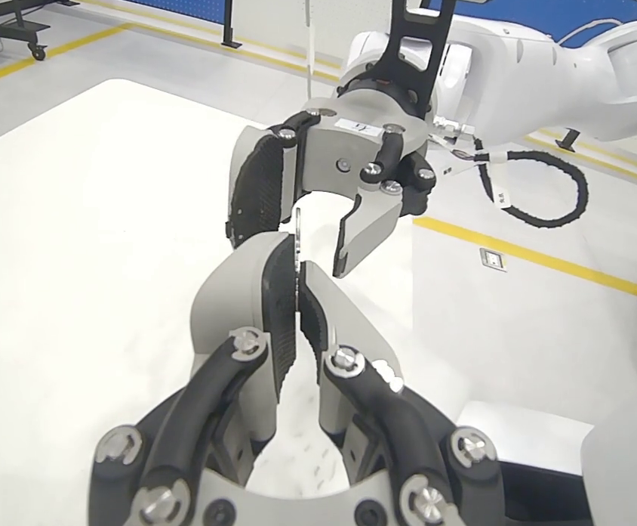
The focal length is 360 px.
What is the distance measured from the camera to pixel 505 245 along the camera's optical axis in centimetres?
195.0

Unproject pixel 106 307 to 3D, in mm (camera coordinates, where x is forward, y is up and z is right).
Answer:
(334, -42, -204)

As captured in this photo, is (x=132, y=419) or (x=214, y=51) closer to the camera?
(x=132, y=419)

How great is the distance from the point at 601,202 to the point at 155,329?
3.279 meters

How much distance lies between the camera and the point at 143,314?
340 mm

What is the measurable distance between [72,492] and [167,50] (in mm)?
3354

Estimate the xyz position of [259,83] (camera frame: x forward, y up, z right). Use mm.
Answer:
(2753, 1378, -455)

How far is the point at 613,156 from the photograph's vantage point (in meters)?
3.415

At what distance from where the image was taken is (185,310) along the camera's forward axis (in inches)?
14.04

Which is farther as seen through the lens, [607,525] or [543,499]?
[543,499]

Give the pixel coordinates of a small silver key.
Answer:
(297,246)

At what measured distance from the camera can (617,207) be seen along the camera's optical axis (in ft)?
8.788

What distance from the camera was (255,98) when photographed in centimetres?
255.5

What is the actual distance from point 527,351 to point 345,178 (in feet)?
5.110

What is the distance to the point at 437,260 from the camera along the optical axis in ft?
5.678

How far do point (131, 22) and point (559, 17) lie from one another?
11.519 ft

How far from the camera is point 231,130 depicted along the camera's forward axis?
0.627 metres

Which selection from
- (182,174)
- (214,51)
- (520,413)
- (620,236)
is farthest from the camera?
(214,51)
